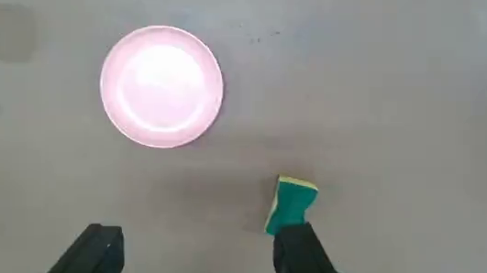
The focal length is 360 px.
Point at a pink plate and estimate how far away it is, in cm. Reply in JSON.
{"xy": [160, 74], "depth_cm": 59.3}
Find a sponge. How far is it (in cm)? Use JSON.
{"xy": [295, 193], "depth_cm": 59.5}
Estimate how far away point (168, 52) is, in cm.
58.8
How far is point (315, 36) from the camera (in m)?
0.59
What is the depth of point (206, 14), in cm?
58.4
